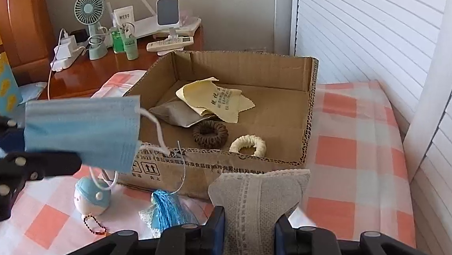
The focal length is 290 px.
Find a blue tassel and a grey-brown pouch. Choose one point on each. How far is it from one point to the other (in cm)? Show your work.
Blue tassel: at (169, 211), depth ≈ 27.9 cm
Grey-brown pouch: at (176, 115), depth ≈ 39.0 cm
Gap in the image plane ≈ 10.9 cm
Depth gap = 39.0 - 27.9 = 11.1 cm
Distance = √(gap in the image plane² + depth gap²) = √(10.9² + 11.1²) = 15.6 cm
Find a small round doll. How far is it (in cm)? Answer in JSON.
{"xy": [92, 195], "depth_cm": 29.6}
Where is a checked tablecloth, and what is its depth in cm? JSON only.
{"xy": [342, 152], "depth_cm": 38.2}
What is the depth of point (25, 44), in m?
0.69
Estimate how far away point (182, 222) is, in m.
0.28
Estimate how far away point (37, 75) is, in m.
0.76
